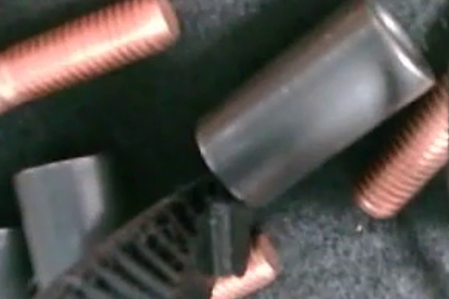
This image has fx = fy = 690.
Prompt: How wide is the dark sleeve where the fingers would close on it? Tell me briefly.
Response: Roughly 0.019 m.

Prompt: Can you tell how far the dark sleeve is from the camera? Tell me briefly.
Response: 0.113 m, roughly.

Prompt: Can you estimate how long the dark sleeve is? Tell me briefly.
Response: Looks like 0.040 m.

